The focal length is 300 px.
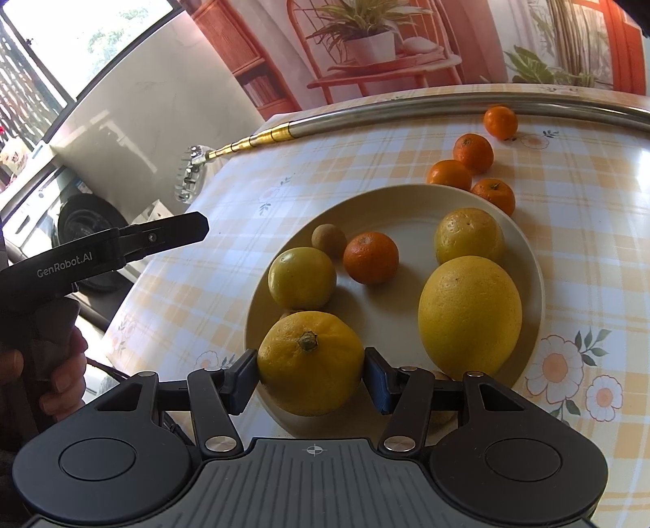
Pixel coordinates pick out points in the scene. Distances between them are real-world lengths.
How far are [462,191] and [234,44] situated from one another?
955mm

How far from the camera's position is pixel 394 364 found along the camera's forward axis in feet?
0.56

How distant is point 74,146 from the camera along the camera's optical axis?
103.4 cm

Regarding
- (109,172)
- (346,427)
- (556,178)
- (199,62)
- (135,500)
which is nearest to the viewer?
(135,500)

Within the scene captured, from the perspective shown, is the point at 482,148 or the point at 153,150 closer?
the point at 482,148

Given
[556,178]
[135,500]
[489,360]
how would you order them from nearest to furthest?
[135,500] → [489,360] → [556,178]

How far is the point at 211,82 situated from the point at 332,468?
4.585 ft

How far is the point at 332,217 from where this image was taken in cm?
24.9

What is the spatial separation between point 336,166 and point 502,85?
0.975 ft

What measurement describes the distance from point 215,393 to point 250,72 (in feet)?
3.48

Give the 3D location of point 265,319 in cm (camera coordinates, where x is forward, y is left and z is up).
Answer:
(22.1, 3.4, -2.6)

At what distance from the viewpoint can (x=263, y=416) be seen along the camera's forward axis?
197mm

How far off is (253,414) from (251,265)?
15.4cm

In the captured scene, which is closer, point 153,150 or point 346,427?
point 346,427

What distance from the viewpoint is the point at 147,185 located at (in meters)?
1.28

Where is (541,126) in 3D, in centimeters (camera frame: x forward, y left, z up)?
(22.5, -25.1, 17.2)

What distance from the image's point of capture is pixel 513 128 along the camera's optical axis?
22.2cm

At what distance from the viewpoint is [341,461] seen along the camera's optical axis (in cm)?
5.3

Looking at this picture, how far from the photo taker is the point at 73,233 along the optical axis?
102.5cm

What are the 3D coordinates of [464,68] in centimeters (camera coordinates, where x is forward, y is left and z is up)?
(52.9, -37.3, 52.5)

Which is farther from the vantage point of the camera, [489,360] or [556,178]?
[556,178]

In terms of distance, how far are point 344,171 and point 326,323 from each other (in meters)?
0.26

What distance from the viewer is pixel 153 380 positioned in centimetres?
8.0
